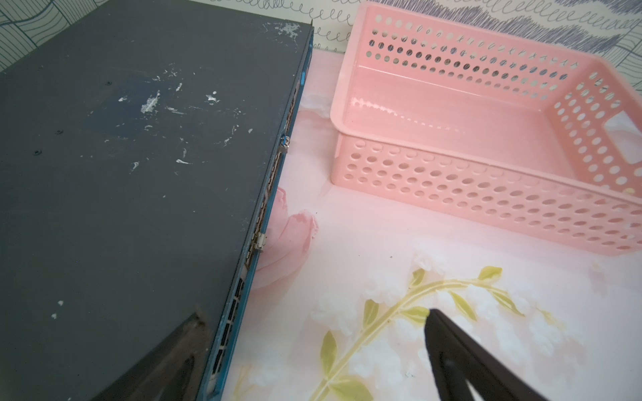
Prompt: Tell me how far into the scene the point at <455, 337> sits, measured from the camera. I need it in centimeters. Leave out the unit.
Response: 7.6

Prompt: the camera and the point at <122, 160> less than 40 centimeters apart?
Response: yes

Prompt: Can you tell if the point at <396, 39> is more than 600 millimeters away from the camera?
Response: no

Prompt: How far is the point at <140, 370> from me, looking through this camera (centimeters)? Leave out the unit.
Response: 6.5

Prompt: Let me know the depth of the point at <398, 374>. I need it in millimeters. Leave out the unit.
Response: 171

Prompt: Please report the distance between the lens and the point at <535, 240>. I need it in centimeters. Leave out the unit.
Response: 24.3

